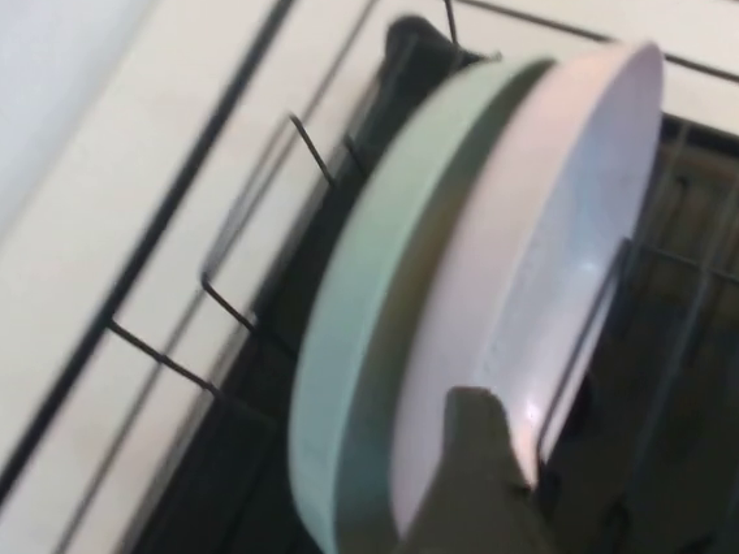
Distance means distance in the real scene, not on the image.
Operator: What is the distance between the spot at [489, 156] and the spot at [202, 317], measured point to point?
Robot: around 267 mm
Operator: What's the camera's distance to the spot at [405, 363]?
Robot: around 192 mm
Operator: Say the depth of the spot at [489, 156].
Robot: around 197 mm
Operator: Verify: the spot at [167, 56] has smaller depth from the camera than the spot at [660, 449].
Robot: no
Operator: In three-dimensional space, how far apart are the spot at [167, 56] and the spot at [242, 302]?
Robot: around 180 mm
